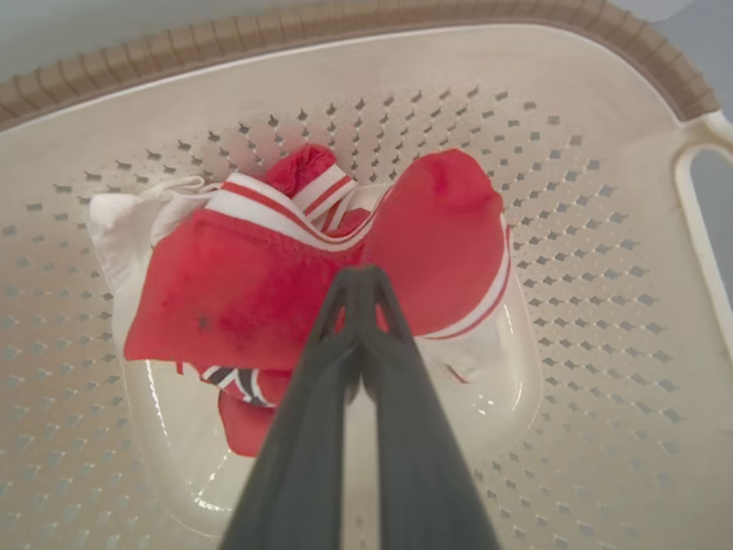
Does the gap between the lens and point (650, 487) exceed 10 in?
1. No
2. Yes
1
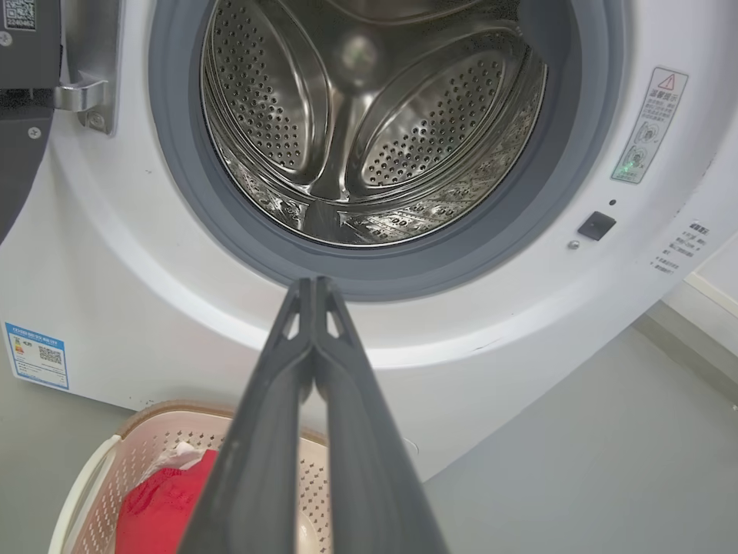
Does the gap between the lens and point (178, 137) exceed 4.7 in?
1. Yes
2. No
1
